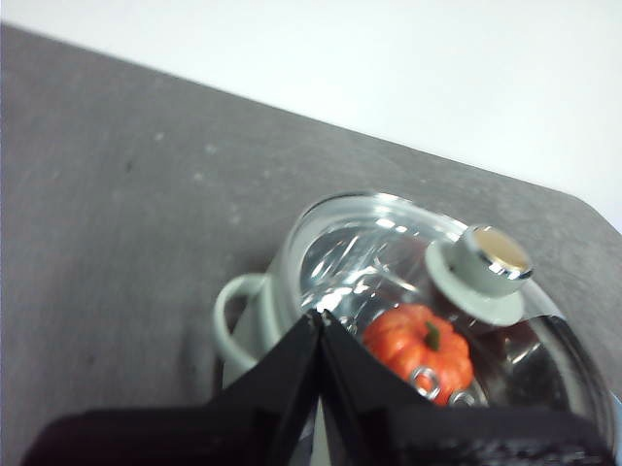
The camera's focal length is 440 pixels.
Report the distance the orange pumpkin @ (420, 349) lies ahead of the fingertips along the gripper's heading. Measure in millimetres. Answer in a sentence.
The fingertips would draw level with the orange pumpkin @ (420, 349) after a forward move of 148 mm.
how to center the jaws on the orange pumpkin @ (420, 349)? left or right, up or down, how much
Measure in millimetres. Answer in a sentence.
Depth aside, aligning with the orange pumpkin @ (420, 349) needs a move of 72 mm to the right and 113 mm down.
